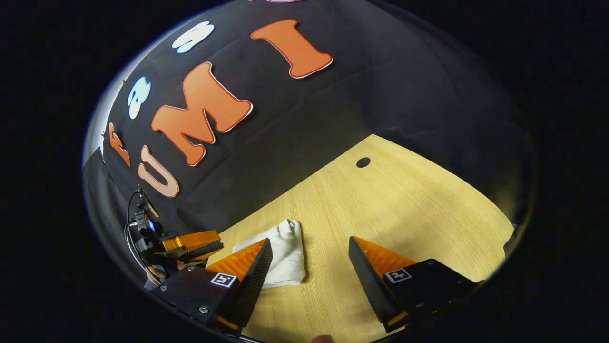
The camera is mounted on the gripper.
[INFO] measured depth of the surface at (380, 85): 15.6 in
[INFO] est. distance the surface at (181, 135) to the surface at (186, 226): 26.5 in
[INFO] measured depth of the surface at (307, 180): 25.7 in
